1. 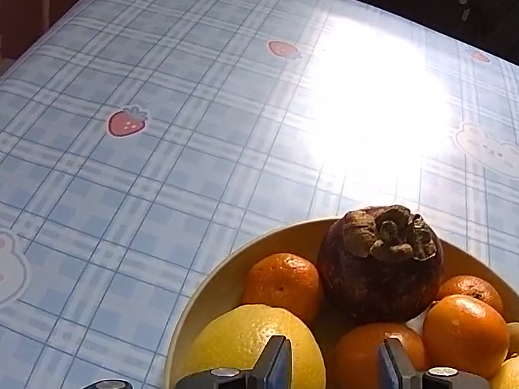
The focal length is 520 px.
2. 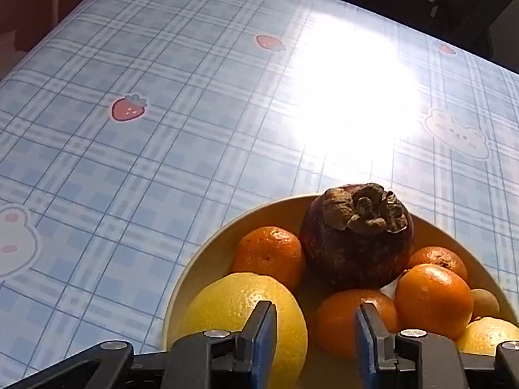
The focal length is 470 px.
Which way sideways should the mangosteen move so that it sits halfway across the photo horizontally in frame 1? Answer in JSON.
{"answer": "left"}
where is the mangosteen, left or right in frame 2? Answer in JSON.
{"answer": "right"}
